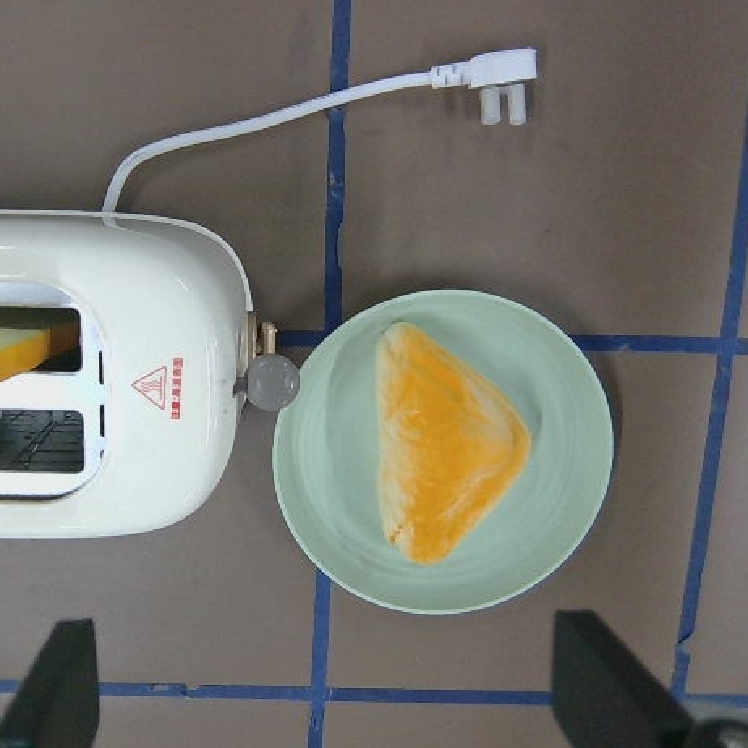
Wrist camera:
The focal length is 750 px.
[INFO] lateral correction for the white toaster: left
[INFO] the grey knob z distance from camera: 315 mm
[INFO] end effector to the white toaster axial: 141 mm
